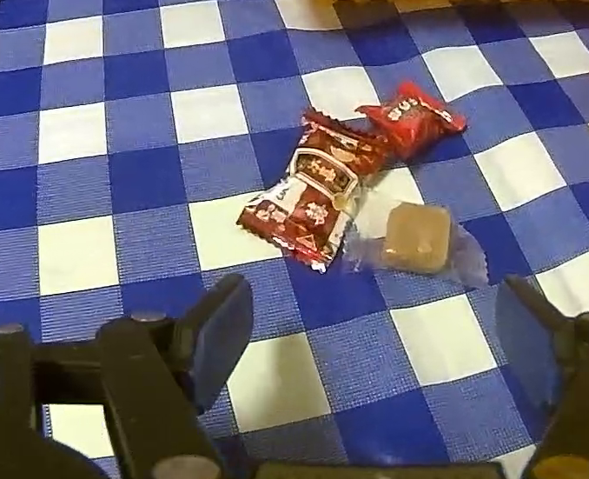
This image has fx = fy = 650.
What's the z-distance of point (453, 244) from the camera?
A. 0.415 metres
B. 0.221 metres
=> B
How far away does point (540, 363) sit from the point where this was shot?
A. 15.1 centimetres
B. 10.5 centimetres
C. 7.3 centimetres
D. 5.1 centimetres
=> B
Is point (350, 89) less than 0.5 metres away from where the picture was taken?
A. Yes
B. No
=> A
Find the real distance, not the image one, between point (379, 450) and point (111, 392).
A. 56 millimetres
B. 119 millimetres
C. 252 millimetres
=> B
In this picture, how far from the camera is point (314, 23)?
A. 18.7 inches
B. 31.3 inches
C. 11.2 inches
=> C
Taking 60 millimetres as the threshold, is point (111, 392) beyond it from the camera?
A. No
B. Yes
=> B
